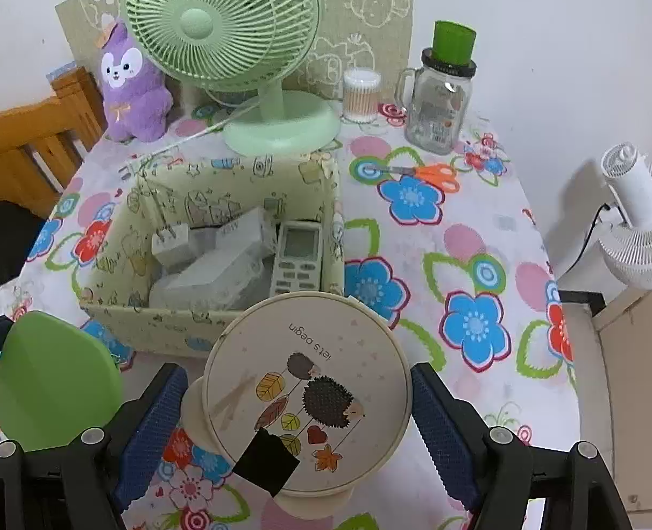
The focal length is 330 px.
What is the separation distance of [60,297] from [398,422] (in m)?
0.402

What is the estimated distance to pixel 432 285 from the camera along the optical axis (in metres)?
0.322

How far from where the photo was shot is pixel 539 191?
0.656 meters

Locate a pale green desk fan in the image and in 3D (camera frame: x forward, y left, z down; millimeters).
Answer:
(222, 34), at (241, 90, -216)

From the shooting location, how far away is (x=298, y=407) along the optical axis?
102 mm

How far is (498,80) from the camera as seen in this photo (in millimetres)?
456

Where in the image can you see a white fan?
[650, 230]

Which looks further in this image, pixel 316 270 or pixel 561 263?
pixel 561 263

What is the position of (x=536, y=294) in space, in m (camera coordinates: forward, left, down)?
(0.318, -0.237, 0.030)

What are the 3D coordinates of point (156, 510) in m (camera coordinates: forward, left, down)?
(0.197, 0.140, 0.209)

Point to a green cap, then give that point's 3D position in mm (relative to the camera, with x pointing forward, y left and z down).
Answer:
(455, 43), at (304, -157, -259)

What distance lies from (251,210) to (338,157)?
167 mm

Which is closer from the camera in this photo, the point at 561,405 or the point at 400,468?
the point at 400,468

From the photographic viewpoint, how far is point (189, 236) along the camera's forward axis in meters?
0.290

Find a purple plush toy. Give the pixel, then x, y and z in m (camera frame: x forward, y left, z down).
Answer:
[133,85], at (0.388, 0.284, -0.280)

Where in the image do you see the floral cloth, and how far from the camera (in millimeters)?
(472, 257), 342 millimeters

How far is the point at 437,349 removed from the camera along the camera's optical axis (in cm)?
28.6

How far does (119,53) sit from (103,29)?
9.9cm

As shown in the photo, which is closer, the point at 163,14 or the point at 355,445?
the point at 355,445

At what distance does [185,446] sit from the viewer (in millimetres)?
232

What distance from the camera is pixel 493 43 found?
39.9cm

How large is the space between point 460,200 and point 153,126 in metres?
0.470
